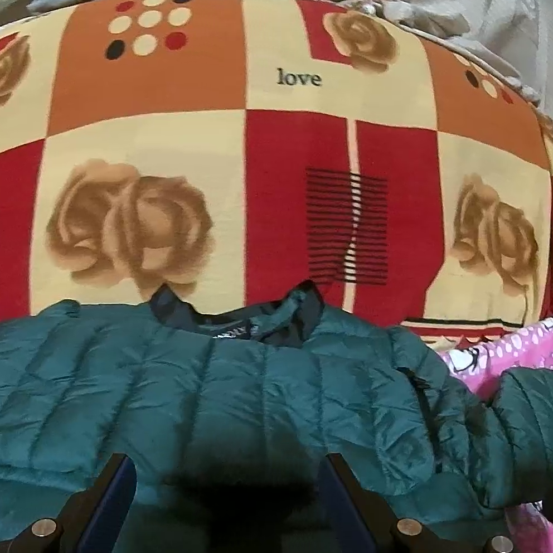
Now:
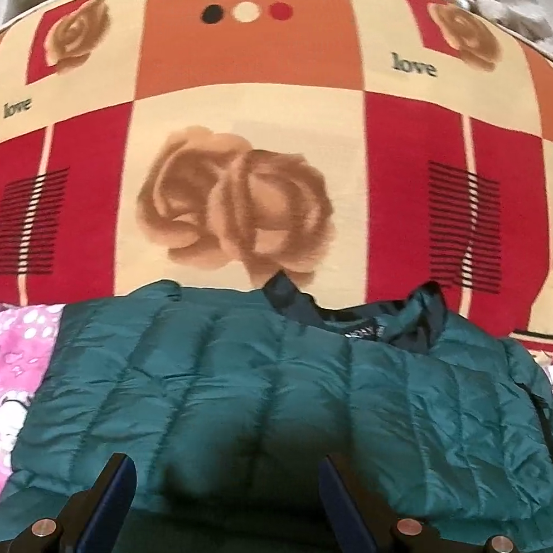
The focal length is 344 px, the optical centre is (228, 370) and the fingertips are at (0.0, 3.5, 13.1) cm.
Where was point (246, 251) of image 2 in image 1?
[135, 269]
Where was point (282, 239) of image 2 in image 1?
[166, 255]
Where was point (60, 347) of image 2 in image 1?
out of view
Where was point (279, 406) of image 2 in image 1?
[136, 397]
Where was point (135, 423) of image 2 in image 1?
[25, 415]
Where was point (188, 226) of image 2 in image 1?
[87, 250]
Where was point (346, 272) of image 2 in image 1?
[225, 280]
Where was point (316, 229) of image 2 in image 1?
[196, 243]
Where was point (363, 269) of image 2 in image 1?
[241, 275]
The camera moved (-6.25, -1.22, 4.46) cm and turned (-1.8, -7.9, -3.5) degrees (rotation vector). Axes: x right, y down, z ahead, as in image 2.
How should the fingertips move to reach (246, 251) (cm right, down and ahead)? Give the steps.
Match in image 1: (135, 269)
Lens distortion: too large to triangulate
Depth by eye ≈ 32.4 cm
Right of the camera ≈ 1.8 cm
Down from the camera ≈ -11.7 cm
From the fingertips = (right, down, depth) − fingertips = (1.8, -11.7, 32.4) − (0.0, 3.5, 13.1) = (1.8, -15.2, 19.3) cm
Between the fingers? no
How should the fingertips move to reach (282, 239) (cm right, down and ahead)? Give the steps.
Match in image 1: (166, 255)
Lens distortion: too large to triangulate
Depth by eye ≈ 31.7 cm
Right of the camera ≈ 5.3 cm
Down from the camera ≈ -12.8 cm
From the fingertips = (right, down, depth) − fingertips = (5.3, -12.8, 31.7) − (0.0, 3.5, 13.1) = (5.3, -16.3, 18.6) cm
Between the fingers? no
